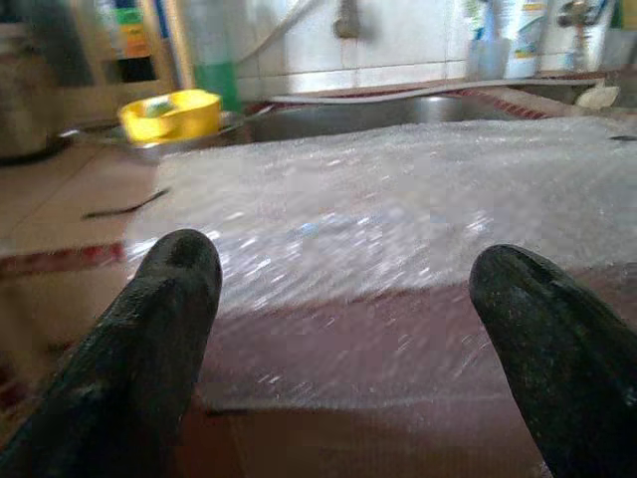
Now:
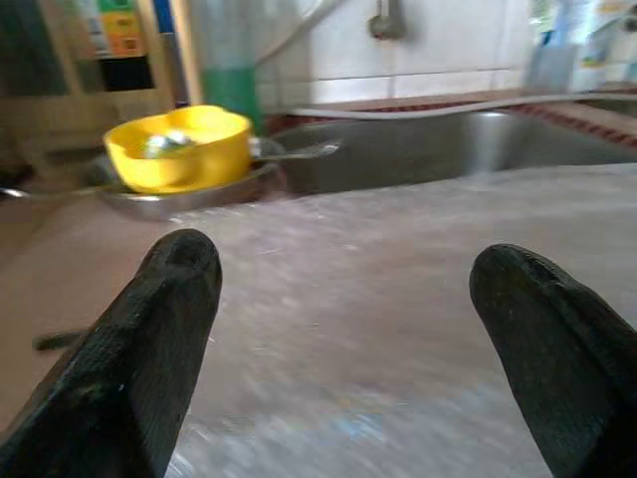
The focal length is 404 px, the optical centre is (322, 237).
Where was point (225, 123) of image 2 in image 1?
[203, 99]
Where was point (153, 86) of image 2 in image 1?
[157, 78]
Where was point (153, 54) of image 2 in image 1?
[156, 54]
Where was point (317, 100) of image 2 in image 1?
[293, 90]
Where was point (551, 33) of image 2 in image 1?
[481, 30]
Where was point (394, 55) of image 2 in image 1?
[356, 52]
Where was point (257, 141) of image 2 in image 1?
[228, 113]
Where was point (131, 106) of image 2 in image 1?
[142, 92]
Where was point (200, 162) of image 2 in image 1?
[183, 122]
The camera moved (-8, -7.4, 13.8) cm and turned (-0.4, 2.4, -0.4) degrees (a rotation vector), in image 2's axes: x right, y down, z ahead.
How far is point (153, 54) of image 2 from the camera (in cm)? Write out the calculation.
Same point in image 1: (156, 54)
Lens distortion: small
Without the rotation = (156, 54) rotated by (0.4, -2.4, 0.4) degrees = (137, 46)
Parallax in x = 137 - 153 = -16 px
Pixels from centre = 137 - 322 = -185 px
Depth = (focal length * move right - pixels from centre * move ahead) / parallax = (404 * (-8) - (-185) * 13.8) / (-16) = (-3232 - (-2553)) / (-16) = -679 / (-16) = 42.4 cm
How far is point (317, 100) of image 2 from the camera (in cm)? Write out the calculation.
Same point in image 1: (293, 90)
Lens distortion: small
Without the rotation = (293, 90) rotated by (0.4, -2.4, 0.4) degrees = (277, 86)
Parallax in x = 277 - 317 = -40 px
Pixels from centre = 277 - 322 = -45 px
Depth = (focal length * move right - pixels from centre * move ahead) / parallax = (404 * (-8) - (-45) * 13.8) / (-40) = (-3232 - (-621)) / (-40) = -2611 / (-40) = 65.3 cm
